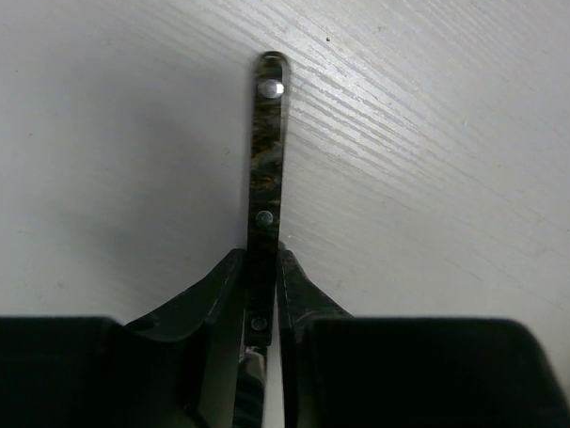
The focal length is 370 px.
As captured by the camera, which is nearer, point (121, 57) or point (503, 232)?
point (121, 57)

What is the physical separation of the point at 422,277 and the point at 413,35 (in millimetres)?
97

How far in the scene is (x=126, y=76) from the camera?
4.86 inches

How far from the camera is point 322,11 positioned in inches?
4.91

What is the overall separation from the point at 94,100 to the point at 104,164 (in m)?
0.022

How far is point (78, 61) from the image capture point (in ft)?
0.395

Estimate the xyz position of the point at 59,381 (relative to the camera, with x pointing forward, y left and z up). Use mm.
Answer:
(30, 19, -14)

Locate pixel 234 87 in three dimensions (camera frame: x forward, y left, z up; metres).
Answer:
(0.129, 0.018, 0.044)

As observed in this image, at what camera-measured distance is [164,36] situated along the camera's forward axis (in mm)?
121

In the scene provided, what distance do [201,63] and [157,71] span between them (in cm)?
1.5

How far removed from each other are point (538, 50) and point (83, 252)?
0.188 metres

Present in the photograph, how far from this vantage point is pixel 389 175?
0.146m

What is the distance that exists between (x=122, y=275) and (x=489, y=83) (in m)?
0.159

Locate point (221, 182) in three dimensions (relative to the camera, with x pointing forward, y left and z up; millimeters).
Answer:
(139, 24, 12)

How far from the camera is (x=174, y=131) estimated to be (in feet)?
0.429

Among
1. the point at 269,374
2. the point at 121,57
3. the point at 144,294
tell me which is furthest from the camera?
the point at 269,374

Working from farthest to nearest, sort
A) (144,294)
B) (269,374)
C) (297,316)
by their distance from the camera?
1. (269,374)
2. (144,294)
3. (297,316)

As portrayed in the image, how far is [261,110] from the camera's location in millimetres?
127

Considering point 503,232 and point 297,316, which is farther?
point 503,232

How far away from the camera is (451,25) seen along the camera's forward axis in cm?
13.1

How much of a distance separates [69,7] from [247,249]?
100mm

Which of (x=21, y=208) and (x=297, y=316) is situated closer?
(x=297, y=316)

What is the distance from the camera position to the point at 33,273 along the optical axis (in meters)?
0.141
